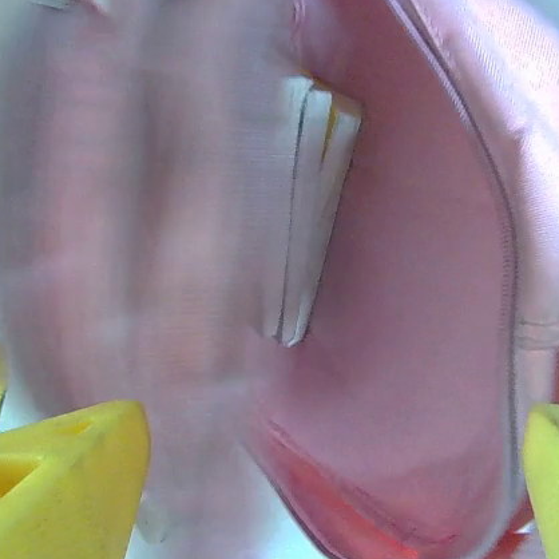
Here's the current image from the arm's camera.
(1) Distance between end-effector fingertips and the backpack near (452, 280) (cm)?
Solution: 14.5 centimetres
